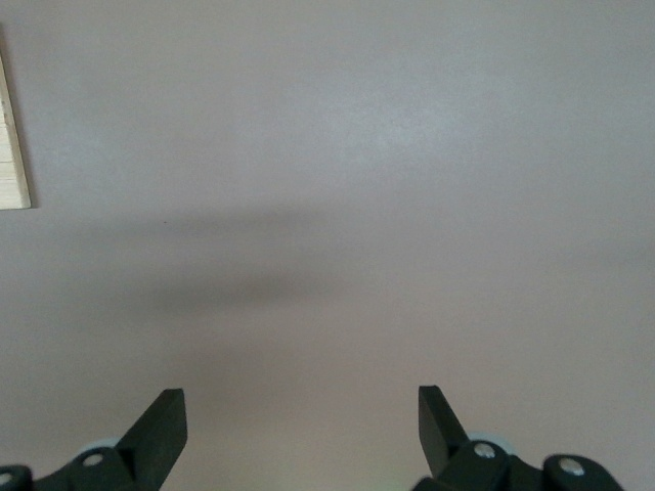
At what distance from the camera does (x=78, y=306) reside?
58.8 cm

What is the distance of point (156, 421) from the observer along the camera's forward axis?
0.408ft

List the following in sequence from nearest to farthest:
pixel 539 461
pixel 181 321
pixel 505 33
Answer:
pixel 505 33 → pixel 181 321 → pixel 539 461

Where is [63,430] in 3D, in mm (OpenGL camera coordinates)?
(-428, -294, -630)

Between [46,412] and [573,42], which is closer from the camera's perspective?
[573,42]

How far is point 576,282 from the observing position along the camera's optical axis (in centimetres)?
57.9

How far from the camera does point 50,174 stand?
0.549 meters

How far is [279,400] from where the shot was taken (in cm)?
62.1

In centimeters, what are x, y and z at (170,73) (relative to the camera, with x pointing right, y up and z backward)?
(-21.2, 23.1, -52.2)

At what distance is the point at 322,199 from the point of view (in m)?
0.556

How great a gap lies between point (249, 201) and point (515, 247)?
0.386 m

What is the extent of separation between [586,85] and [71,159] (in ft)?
2.322

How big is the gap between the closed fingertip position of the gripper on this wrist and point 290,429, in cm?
52.4

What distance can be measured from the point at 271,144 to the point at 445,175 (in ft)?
0.798

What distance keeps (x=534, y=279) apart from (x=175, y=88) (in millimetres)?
572

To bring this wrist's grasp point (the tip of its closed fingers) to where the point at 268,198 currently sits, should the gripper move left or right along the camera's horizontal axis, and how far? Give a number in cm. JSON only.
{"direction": "left", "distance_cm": 7.5}

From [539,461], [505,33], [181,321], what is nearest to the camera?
[505,33]

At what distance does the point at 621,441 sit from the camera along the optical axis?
2.077 ft

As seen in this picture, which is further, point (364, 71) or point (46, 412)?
point (46, 412)

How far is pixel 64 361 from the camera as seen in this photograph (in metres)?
0.606

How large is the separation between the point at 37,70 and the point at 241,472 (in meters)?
0.665

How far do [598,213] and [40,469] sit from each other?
954 millimetres

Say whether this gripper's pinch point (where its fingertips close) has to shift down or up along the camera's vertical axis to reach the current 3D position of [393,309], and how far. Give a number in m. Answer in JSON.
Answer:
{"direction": "down", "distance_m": 0.033}

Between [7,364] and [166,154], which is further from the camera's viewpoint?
[7,364]

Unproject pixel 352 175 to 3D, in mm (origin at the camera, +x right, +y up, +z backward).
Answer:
(31, 99, -549)

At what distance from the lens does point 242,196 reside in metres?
0.556

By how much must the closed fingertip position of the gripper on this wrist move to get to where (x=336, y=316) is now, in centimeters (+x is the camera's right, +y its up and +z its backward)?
(2.0, -4.4, -42.8)
